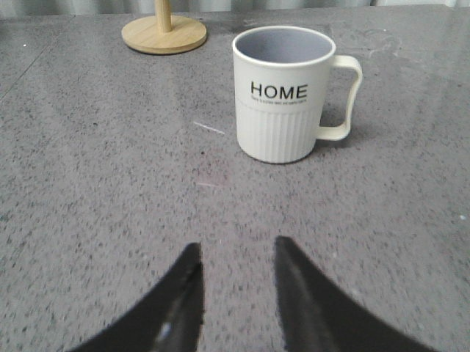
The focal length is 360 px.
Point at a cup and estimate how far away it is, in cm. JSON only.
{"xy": [269, 94], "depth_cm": 28.3}
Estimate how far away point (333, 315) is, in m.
0.071
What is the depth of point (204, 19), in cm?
62.3
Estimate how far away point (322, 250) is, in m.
0.256
